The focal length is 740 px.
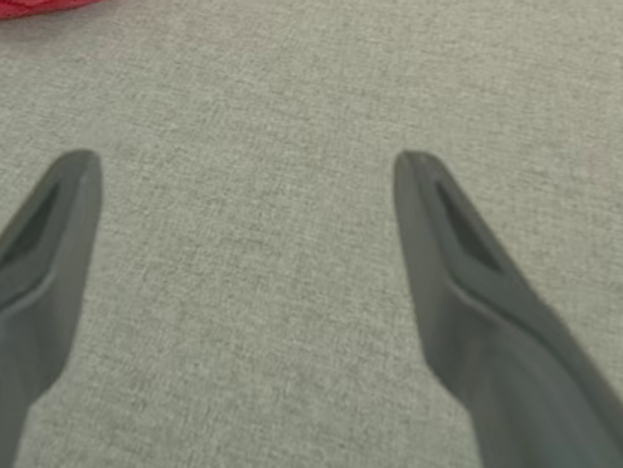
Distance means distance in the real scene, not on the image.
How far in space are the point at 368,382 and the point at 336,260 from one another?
0.036 meters

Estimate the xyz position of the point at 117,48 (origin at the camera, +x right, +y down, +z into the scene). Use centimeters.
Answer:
(-7.4, -7.0, 26.5)

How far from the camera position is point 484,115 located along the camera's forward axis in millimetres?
258

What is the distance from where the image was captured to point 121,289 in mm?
201

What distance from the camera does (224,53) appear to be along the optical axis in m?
0.269

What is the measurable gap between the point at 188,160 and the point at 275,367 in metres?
0.075

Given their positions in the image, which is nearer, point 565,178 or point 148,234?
point 148,234

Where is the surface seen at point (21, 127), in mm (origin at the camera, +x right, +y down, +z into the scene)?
(-97, -35, 233)

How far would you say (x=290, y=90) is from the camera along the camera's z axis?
0.257 m

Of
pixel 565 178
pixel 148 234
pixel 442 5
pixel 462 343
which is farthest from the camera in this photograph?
pixel 442 5

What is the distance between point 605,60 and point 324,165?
0.418 ft

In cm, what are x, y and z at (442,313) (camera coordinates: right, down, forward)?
(1.5, 0.9, 8.7)

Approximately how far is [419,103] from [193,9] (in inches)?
3.98

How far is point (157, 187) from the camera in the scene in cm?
22.4

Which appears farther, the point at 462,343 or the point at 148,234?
the point at 148,234

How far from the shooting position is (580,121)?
26.1 centimetres

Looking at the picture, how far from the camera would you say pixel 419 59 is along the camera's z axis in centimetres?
27.7

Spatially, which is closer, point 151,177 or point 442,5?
point 151,177

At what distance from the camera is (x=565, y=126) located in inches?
10.19

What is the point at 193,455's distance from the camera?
179mm

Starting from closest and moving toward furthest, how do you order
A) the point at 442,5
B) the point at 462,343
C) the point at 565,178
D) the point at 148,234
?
the point at 462,343 < the point at 148,234 < the point at 565,178 < the point at 442,5

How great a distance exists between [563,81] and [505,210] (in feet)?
0.239

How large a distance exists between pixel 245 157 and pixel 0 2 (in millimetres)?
121
